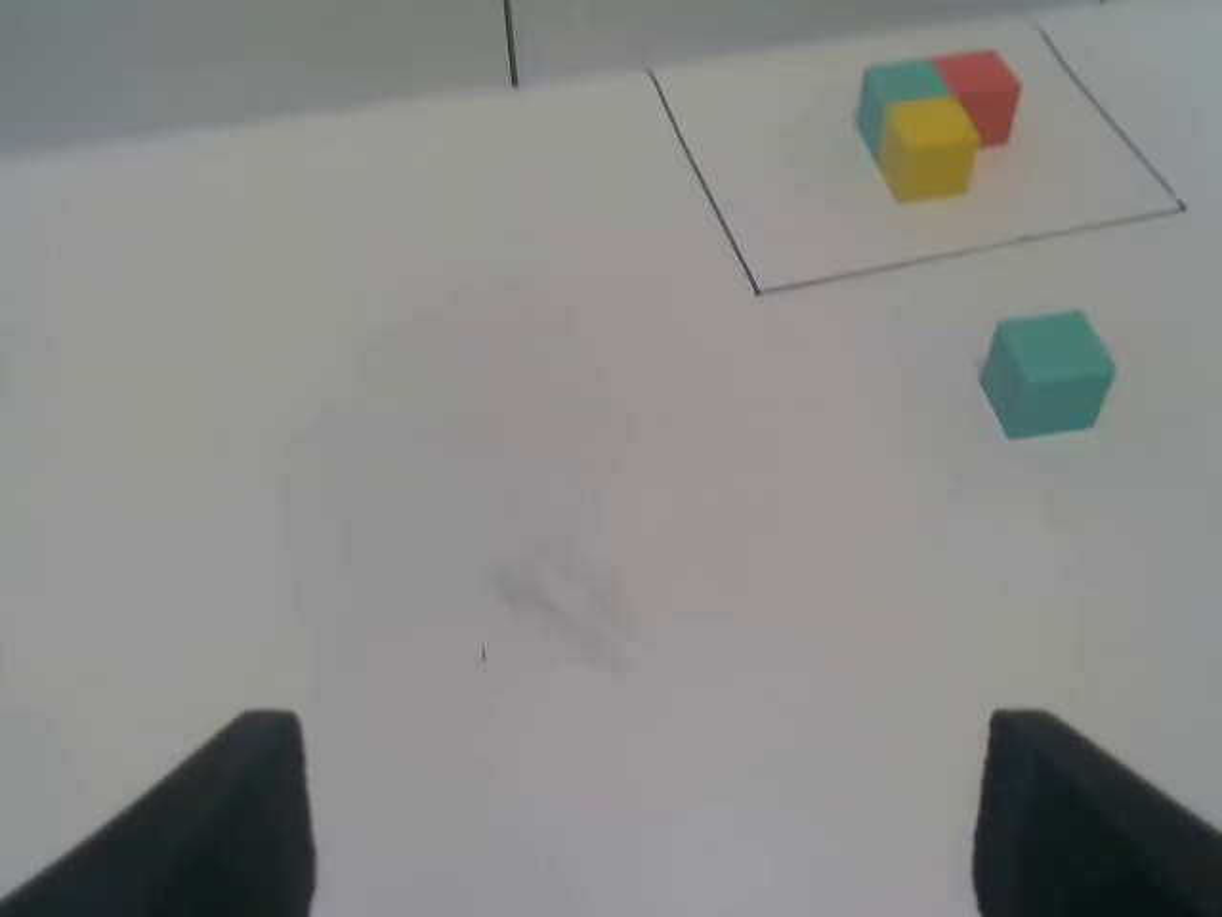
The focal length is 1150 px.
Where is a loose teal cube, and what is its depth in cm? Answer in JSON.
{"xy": [1049, 373], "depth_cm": 51.8}
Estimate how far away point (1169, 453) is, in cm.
53.6
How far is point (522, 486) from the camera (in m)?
0.531
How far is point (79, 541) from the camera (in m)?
0.517
